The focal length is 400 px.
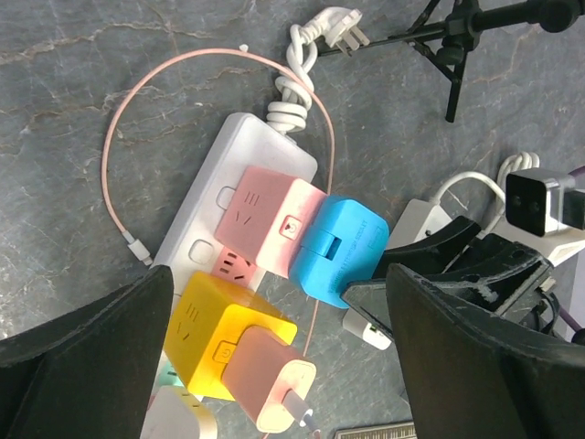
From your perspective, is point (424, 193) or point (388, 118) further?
point (424, 193)

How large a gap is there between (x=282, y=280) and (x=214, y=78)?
181 millimetres

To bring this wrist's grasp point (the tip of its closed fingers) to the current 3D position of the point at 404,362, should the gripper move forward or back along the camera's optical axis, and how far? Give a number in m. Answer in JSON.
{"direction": "back", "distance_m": 0.023}

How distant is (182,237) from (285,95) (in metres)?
0.133

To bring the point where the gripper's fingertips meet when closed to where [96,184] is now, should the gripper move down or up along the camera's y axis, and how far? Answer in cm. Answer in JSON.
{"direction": "up", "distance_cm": 4.2}

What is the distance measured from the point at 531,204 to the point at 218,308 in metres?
0.226

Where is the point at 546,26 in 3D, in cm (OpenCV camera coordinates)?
(17.0, -12.9, 26.8)

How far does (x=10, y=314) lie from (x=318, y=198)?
20.9 cm

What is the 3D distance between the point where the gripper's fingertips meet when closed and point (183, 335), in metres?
0.132

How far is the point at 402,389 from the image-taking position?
500 millimetres

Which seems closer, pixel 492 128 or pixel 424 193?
pixel 424 193

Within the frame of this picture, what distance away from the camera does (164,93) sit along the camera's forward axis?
0.269 m

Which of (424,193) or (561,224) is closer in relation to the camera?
(561,224)

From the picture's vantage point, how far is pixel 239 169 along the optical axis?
27.8 cm

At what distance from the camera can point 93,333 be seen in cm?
8.3

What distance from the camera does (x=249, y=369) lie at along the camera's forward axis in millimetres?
220

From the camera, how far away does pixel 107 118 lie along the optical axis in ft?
0.828

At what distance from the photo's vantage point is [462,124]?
455mm

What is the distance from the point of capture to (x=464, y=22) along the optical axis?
0.317m

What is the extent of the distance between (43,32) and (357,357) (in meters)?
0.402

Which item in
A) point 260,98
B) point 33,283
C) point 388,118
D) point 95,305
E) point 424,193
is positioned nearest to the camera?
point 95,305

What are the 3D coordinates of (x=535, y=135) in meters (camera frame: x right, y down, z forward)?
(0.333, -0.115, 0.547)

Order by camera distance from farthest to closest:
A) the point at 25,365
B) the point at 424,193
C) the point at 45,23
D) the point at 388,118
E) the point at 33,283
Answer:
1. the point at 424,193
2. the point at 388,118
3. the point at 33,283
4. the point at 45,23
5. the point at 25,365

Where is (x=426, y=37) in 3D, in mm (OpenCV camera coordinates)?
(115, -158, 343)

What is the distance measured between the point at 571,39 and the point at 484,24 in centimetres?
34.6

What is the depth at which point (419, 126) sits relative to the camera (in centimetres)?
41.5

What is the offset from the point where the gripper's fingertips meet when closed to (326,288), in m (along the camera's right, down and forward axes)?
(0.027, 0.024, 0.096)
